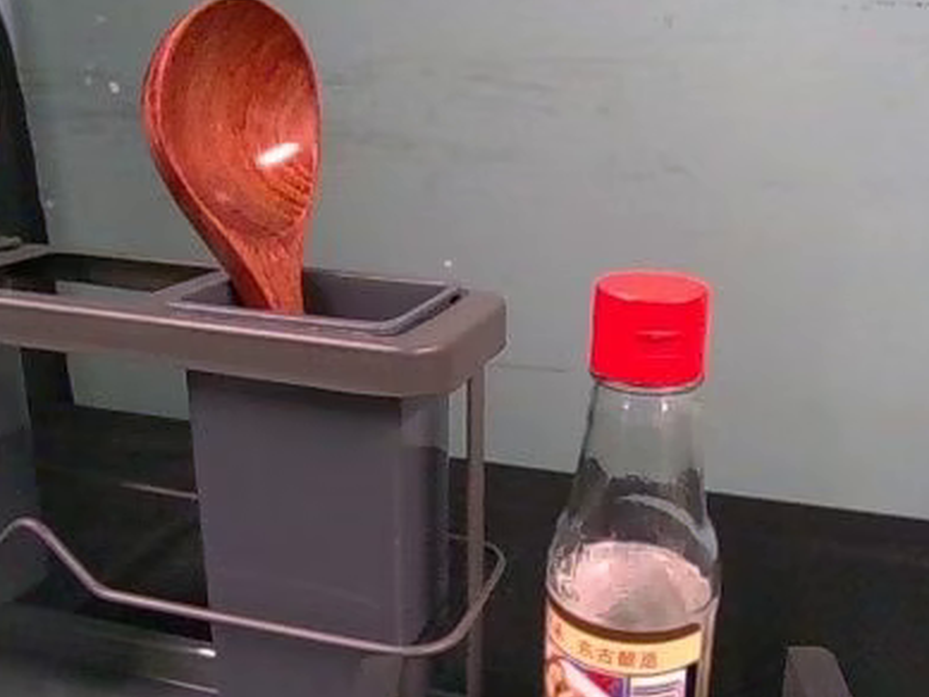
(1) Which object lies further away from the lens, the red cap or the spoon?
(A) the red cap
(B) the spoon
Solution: B
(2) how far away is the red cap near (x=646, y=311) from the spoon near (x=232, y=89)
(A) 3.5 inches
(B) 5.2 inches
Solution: B
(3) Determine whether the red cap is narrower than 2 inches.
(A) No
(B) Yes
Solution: B
